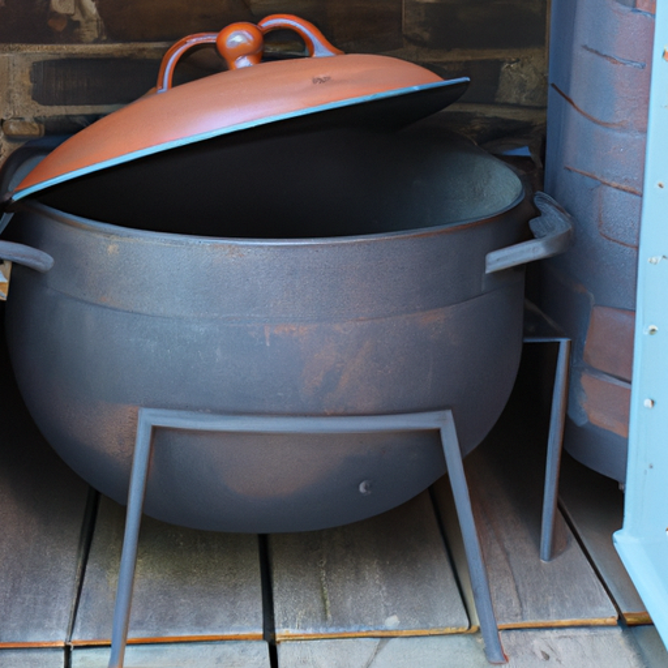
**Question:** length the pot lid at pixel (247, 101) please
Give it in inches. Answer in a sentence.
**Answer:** From one end to the other, the pot lid at pixel (247, 101) is roughly 14.5 in.

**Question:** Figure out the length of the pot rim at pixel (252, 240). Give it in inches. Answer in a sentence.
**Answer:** The maximum extent of the pot rim at pixel (252, 240) is roughly 15.8 in.

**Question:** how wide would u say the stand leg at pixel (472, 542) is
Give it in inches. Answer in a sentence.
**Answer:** To grasp the stand leg at pixel (472, 542), the gripper must open about 0.4 in.

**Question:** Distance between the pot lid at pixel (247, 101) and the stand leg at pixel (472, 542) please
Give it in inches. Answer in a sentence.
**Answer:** A straight line from the pot lid at pixel (247, 101) to the stand leg at pixel (472, 542) would be 16.0 in long.

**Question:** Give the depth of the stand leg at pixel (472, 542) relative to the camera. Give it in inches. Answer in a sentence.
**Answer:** From where the picture was taken, the stand leg at pixel (472, 542) is about 44.3 in away.

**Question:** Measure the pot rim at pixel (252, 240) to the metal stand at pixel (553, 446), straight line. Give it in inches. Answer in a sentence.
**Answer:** The vector from the pot rim at pixel (252, 240) to the metal stand at pixel (553, 446) has a length of 14.3 in.

